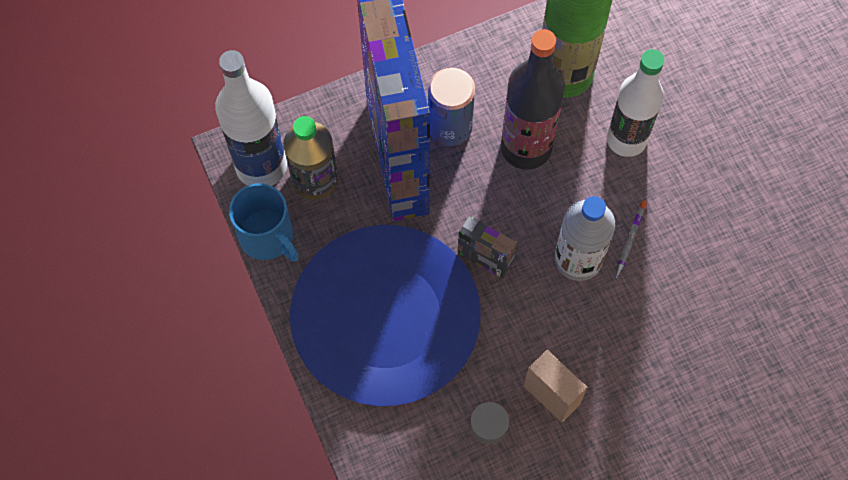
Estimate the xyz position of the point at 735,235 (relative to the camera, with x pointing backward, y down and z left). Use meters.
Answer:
(-1.802, -0.006, -0.446)

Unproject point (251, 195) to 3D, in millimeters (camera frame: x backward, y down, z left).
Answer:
(-1759, -62, 241)

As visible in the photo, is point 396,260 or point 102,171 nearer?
point 396,260

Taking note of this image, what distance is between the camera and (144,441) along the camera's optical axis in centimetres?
236.3

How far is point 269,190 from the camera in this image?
5.722ft

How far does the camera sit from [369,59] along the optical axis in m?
1.61

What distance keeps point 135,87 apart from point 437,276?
113.8cm

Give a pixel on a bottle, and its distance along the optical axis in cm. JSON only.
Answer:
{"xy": [533, 106], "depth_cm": 166.6}

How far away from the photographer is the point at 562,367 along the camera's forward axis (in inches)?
64.37

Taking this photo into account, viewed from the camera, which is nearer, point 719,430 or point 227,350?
point 719,430

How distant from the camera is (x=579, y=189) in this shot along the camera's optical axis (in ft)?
6.00

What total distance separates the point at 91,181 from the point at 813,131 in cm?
143.7

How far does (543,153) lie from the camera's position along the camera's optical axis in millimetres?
1805

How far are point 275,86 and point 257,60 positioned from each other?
75 millimetres

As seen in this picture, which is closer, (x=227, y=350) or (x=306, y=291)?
(x=306, y=291)

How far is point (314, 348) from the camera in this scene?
5.670 ft

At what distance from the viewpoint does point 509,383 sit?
1721 millimetres

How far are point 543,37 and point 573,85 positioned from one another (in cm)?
28.6
